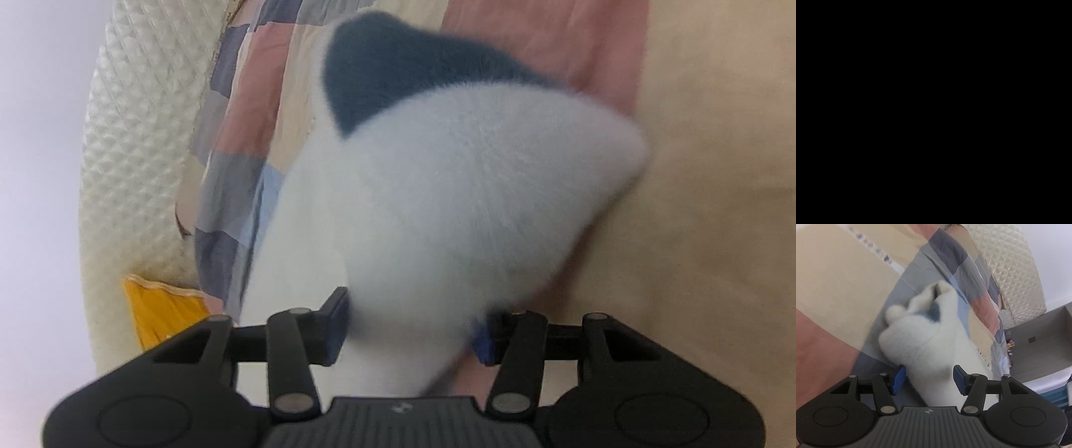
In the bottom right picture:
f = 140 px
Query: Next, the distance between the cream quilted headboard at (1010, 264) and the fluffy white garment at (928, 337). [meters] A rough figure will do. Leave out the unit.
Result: 0.92
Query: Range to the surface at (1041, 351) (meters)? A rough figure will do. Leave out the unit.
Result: 1.17
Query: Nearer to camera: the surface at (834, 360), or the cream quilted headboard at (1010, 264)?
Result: surface at (834, 360)
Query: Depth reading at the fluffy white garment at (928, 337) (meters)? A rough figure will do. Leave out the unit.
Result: 0.15
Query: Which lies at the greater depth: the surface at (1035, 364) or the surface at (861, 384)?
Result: surface at (1035, 364)
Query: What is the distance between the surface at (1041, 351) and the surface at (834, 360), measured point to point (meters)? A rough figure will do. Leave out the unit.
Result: 1.65
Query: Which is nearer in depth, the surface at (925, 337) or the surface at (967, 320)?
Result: surface at (925, 337)
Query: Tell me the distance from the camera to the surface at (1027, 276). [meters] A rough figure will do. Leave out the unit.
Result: 0.77
